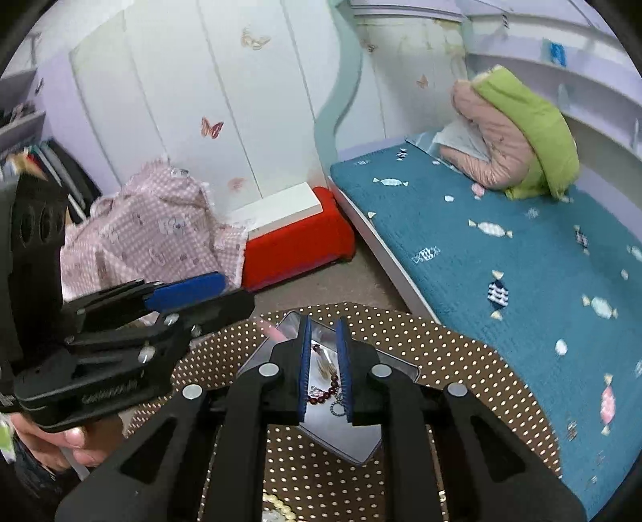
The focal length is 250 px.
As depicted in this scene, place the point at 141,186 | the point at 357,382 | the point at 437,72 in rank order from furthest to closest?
1. the point at 437,72
2. the point at 141,186
3. the point at 357,382

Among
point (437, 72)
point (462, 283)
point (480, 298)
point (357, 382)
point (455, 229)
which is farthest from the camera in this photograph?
point (437, 72)

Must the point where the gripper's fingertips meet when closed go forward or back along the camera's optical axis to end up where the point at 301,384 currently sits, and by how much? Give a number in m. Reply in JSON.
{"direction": "back", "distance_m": 0.054}

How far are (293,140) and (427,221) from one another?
822 millimetres

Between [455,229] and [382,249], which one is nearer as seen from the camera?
[455,229]

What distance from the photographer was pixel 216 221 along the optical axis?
3.628 ft

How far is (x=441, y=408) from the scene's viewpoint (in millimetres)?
61

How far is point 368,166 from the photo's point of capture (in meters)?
1.210

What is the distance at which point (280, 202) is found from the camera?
1262mm

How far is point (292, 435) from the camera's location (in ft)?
0.700

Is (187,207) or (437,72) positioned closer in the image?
(187,207)

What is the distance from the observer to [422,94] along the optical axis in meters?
1.154

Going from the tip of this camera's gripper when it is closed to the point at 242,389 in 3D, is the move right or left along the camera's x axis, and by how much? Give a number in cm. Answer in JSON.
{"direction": "left", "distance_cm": 2.6}

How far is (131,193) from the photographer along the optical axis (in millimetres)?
826

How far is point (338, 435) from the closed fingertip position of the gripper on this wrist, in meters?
0.156

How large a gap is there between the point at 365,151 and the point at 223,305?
141.1cm

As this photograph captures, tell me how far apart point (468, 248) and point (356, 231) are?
75.4 cm

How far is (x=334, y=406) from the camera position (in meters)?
0.227

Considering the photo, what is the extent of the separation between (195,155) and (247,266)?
0.664m

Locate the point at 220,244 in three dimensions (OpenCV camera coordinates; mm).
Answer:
(-478, -80, 1111)

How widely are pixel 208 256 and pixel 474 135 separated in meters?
1.319

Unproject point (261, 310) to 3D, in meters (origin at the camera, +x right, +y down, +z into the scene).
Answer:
(-0.313, 0.260, 1.278)

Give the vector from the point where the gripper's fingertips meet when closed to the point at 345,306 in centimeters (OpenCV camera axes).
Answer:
(3.2, 2.2, 19.2)

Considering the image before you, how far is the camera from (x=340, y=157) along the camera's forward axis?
1313 millimetres

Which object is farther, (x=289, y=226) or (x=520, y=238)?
(x=289, y=226)

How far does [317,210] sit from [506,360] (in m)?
0.981

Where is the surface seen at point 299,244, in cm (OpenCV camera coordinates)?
(-10.2, -8.4, 119.9)
